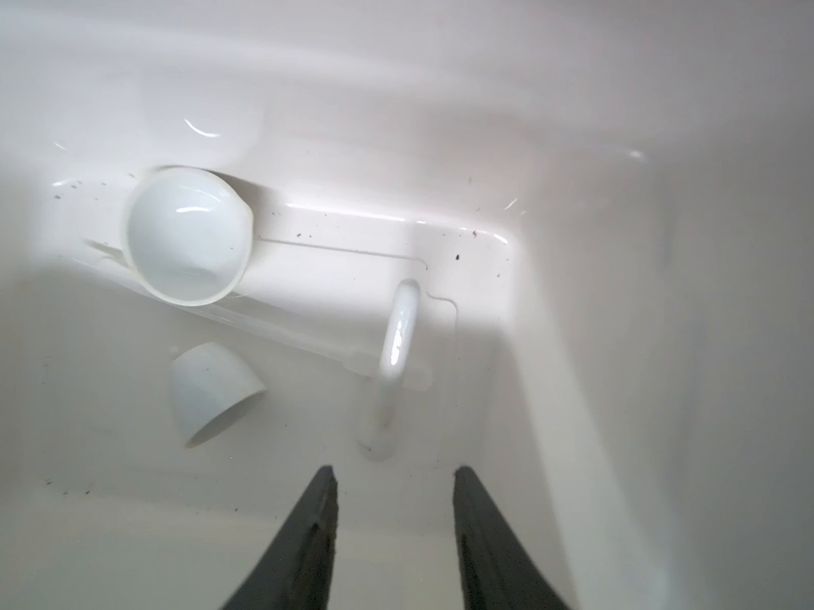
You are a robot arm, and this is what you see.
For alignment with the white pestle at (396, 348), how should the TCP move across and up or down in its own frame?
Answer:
Right by 2 millimetres and down by 34 millimetres
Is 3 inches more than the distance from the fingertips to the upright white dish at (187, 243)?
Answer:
No
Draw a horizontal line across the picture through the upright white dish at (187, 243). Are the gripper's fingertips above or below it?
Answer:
Below
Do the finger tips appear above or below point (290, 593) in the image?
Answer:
Above
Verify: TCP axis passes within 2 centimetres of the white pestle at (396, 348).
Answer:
No
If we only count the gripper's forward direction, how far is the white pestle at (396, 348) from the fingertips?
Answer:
109 millimetres
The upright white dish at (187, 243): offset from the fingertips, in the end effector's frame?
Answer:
Left by 120 millimetres, up by 21 millimetres and forward by 130 millimetres
